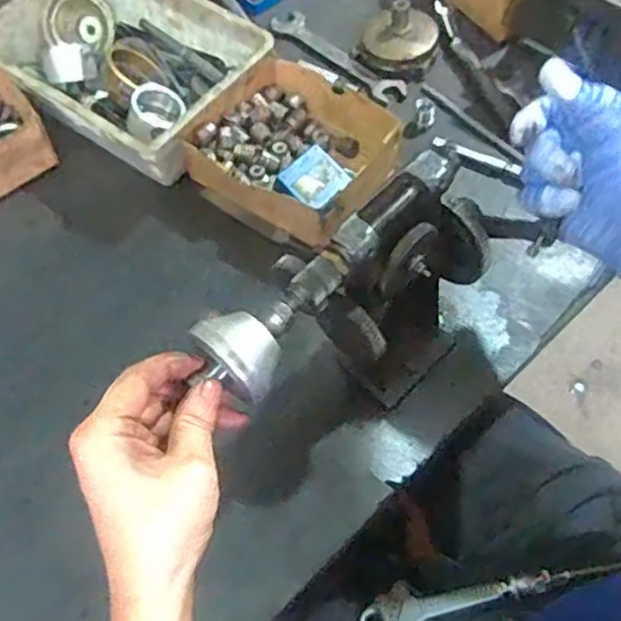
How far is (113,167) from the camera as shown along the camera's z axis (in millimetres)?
664

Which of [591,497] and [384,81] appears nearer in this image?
[591,497]

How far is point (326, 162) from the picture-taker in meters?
0.605

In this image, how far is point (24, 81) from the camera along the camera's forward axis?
0.646 metres

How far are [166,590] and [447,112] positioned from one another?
542mm

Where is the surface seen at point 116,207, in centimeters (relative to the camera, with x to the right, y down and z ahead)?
(-17.9, -9.3, 63.7)

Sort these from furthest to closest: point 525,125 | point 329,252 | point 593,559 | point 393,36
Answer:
point 393,36 > point 593,559 > point 525,125 > point 329,252

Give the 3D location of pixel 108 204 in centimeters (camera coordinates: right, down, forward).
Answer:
(-18.8, -9.5, 63.8)

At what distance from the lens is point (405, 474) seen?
0.482m

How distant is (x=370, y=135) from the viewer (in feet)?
2.028

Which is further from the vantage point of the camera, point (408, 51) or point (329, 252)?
point (408, 51)

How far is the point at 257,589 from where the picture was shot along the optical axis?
1.468 feet

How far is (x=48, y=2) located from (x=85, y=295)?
1.027 ft

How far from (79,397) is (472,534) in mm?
366

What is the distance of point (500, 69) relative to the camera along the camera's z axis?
71.2 cm

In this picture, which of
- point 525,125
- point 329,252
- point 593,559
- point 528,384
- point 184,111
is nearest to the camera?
point 329,252

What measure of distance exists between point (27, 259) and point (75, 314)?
77 mm

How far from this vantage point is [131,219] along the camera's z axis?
0.633 meters

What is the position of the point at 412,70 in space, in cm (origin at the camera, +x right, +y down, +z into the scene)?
(10.4, -23.6, 70.1)

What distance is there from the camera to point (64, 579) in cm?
44.9

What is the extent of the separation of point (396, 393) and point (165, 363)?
0.231 meters

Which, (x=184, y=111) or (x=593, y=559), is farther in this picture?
(x=184, y=111)

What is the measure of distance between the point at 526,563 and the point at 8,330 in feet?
1.633
